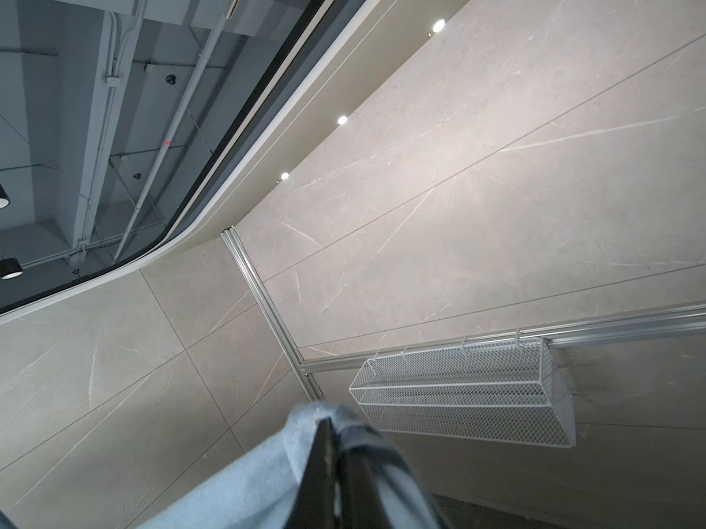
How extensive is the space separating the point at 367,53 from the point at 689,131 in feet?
1.317

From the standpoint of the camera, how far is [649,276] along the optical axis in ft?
1.438

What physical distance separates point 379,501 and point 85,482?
895mm

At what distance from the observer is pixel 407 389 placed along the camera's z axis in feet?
2.183

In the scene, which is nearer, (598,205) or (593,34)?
(593,34)

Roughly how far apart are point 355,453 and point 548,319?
57.8 centimetres

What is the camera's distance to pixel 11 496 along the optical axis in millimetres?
541

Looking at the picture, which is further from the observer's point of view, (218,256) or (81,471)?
(218,256)

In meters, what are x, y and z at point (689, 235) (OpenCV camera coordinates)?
(0.433, -0.036, 0.401)

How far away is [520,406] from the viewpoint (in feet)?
1.604

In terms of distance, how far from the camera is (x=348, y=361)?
0.883 metres

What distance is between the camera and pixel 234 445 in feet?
2.787

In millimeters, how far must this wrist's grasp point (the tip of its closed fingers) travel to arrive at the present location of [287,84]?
442

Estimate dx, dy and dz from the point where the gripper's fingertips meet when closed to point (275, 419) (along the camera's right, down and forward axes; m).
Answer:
(-0.250, 0.421, 0.860)

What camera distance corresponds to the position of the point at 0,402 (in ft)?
1.850

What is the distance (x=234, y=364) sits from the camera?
2.993 ft

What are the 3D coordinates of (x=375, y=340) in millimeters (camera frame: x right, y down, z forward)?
(58, 191, 800)

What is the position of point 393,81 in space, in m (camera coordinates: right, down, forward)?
(0.070, -0.306, 0.530)

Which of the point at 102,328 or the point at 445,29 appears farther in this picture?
the point at 102,328

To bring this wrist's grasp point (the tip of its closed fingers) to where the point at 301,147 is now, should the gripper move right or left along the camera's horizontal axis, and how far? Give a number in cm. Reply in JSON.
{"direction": "left", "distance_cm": 10.5}

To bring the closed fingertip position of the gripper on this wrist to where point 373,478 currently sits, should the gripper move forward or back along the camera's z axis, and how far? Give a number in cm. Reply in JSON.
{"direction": "back", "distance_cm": 2.5}

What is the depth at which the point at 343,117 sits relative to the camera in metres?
0.587

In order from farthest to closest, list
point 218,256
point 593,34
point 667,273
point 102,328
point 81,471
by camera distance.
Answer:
point 218,256, point 102,328, point 81,471, point 667,273, point 593,34

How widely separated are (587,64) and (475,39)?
14.9cm

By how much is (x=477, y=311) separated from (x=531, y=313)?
0.091 m

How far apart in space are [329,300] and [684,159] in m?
0.697

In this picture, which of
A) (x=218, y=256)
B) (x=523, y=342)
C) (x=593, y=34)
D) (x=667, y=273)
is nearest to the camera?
(x=593, y=34)
